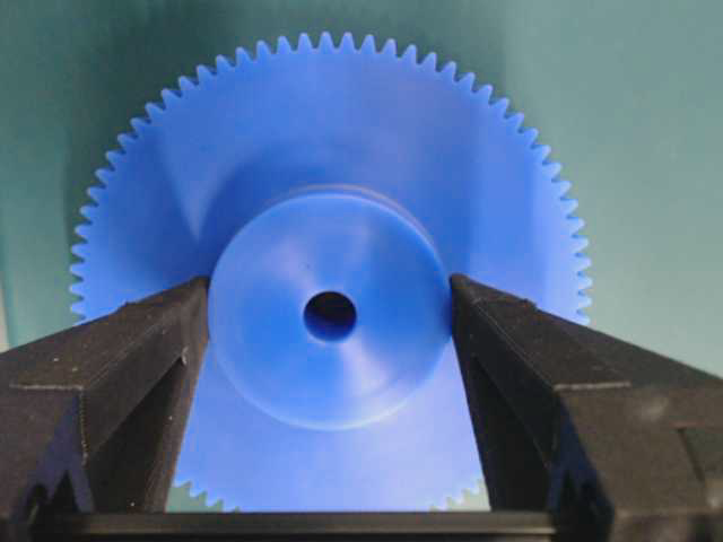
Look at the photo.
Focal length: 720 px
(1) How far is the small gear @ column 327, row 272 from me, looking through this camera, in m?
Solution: about 0.161m
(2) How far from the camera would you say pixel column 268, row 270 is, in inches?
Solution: about 6.3in
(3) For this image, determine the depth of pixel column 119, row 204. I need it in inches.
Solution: about 6.7in
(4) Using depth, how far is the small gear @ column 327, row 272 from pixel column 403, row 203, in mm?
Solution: about 26mm
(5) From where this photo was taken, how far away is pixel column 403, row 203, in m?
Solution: about 0.170m
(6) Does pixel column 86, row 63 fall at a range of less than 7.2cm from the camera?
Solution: no
